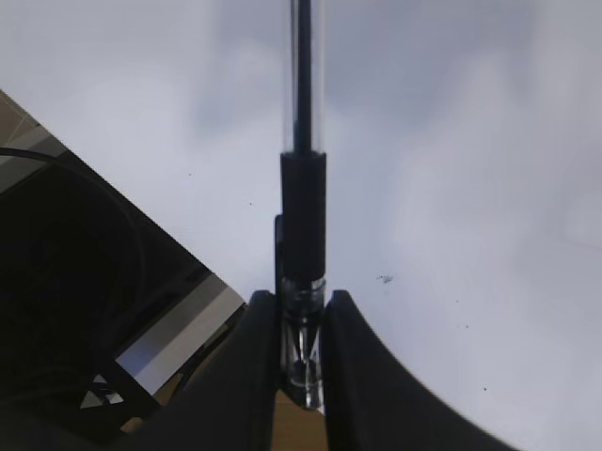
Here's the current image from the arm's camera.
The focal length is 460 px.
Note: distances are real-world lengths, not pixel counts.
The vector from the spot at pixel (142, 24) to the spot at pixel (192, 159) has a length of 78 mm.
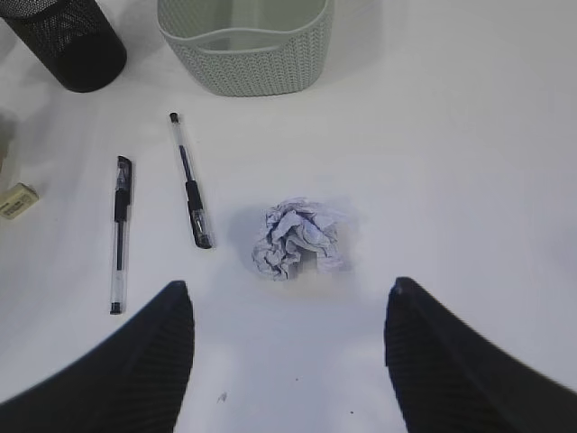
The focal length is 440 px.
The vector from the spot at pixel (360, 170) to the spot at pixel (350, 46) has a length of 142 mm.
